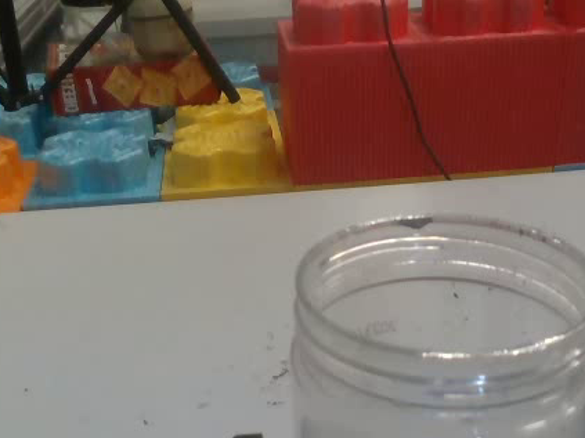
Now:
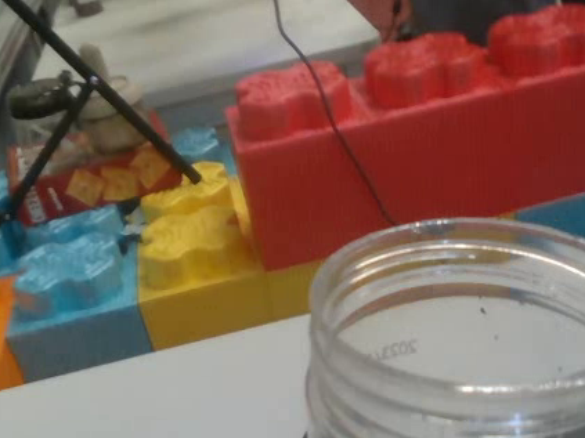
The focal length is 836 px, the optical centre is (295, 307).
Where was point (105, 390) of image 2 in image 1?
[126, 223]
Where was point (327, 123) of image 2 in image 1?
[382, 37]
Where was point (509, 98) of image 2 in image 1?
[566, 43]
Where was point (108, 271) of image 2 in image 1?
[135, 158]
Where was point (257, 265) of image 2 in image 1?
[286, 179]
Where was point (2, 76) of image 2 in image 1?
[48, 9]
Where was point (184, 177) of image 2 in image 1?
[223, 95]
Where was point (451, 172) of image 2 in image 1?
[497, 111]
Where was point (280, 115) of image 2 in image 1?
[336, 19]
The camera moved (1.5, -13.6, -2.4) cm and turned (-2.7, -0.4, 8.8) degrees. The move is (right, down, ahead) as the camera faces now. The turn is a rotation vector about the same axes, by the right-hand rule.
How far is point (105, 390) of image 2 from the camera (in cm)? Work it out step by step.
In image 1: (126, 223)
Lens distortion: small
With the camera's turn undone = (126, 223) rotated by (2.7, 0.4, -8.8) degrees = (117, 210)
Parallax in y = 210 - 390 = -180 px
Pixels from centre = 210 - 307 = -97 px
Depth = (focal length · move down - pixels from centre · move ahead) / parallax = (836 · (-13.6) - (-97) · (-2.4)) / (-180) = (-11369.6 - 232.8) / (-180) = -11602.4 / (-180) = 64.5 cm
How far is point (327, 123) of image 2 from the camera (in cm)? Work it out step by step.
In image 1: (382, 37)
Lens distortion: small
With the camera's turn undone = (382, 37) rotated by (2.7, 0.4, -8.8) degrees = (343, -18)
Parallax in y = -18 - 123 = -141 px
Pixels from centre = -18 - 307 = -325 px
Depth = (focal length · move down - pixels from centre · move ahead) / parallax = (836 · (-13.6) - (-325) · (-2.4)) / (-141) = (-11369.6 - 780) / (-141) = -12149.6 / (-141) = 86.2 cm
